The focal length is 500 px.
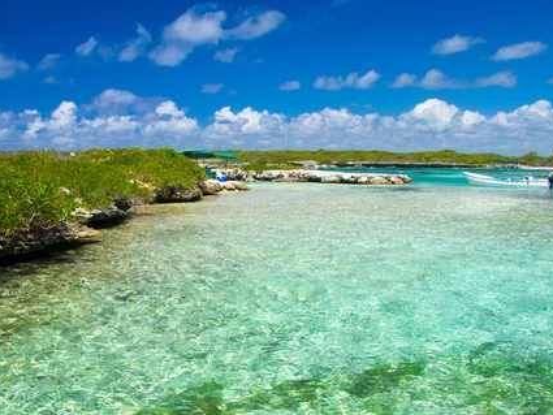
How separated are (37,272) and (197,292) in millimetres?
4198

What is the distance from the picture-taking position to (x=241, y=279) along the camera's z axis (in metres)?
11.3

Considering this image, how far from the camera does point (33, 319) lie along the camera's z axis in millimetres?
8185

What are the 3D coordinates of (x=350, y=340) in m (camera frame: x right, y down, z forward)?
(1.14, 2.06, 7.84)

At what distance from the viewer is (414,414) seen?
564cm

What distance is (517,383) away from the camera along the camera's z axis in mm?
6484

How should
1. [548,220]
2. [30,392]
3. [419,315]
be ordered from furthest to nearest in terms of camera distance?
[548,220]
[419,315]
[30,392]

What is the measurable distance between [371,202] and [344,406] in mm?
27586

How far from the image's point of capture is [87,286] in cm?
1032

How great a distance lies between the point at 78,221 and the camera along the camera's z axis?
49.2ft

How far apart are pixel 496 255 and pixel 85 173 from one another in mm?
15588

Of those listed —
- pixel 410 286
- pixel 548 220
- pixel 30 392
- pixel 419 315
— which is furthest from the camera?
pixel 548 220

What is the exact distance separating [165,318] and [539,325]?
20.8 ft

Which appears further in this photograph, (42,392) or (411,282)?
(411,282)

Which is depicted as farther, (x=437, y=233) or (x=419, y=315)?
(x=437, y=233)

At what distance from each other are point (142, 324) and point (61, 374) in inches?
79.1

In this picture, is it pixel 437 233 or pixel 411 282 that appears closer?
pixel 411 282

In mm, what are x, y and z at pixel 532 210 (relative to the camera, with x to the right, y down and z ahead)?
(14161, 146, 28684)

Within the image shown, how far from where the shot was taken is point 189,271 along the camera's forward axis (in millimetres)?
12006

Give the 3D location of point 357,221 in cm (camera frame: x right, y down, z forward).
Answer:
(348, 62, 2197)

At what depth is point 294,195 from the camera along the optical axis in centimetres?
3841

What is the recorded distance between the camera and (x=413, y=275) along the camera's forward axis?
39.6 feet

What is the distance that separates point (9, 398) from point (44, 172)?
15091 millimetres
